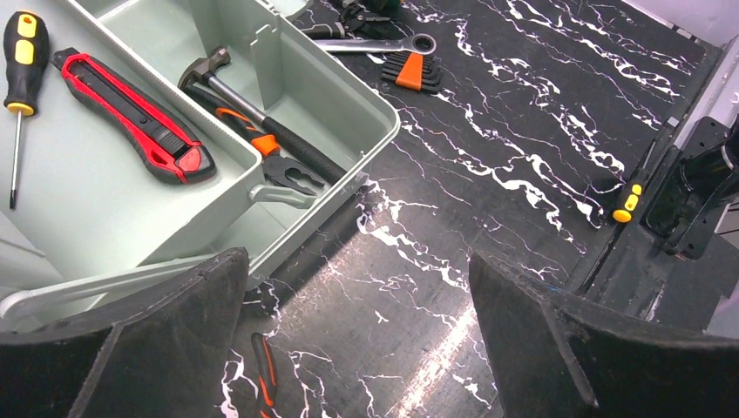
Q: How far apart are point (373, 217) and point (552, 150) in real space, point to point (cm)? Number only.
A: 24.1
Q: Can the camera see the hammer right now? Return a boolean.
A: True
Q: Checking: how far is point (293, 306) from my camera right now (cm)? Number only.
A: 37.1
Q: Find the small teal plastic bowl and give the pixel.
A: Not visible.
Q: Give the pixel coordinates of a red knife.
A: (130, 121)
